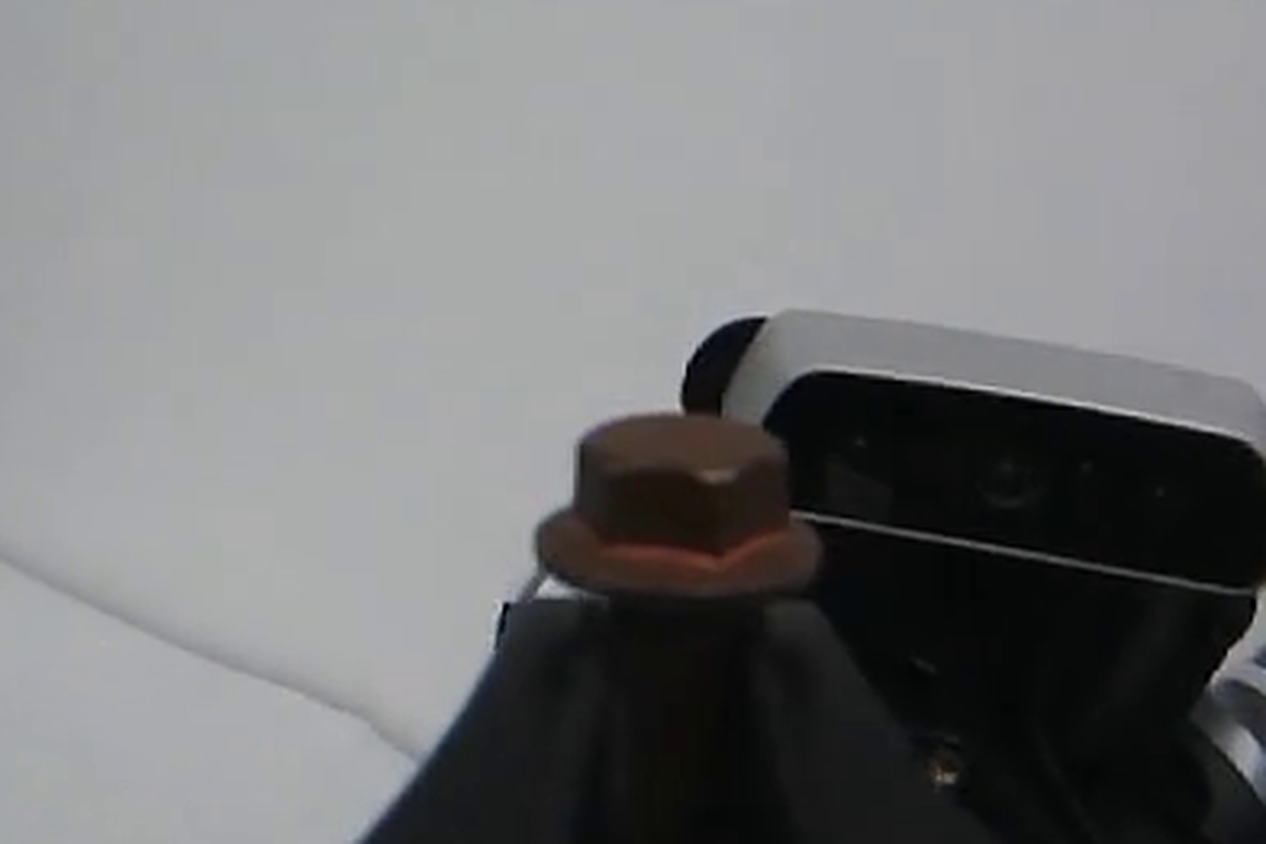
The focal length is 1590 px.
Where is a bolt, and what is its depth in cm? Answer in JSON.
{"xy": [674, 500], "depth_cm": 10.5}
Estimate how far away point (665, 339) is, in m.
0.665
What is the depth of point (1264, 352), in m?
0.597
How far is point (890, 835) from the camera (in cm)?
8.3
